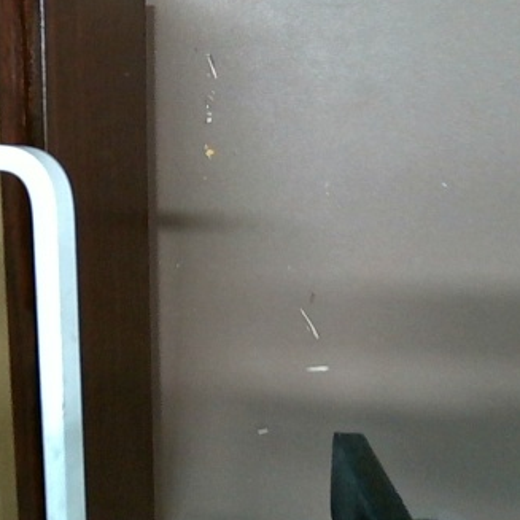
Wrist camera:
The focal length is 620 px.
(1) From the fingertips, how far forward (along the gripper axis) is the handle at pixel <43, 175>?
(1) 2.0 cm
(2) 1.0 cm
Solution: (1)
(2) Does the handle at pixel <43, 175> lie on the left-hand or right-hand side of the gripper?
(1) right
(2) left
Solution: (2)
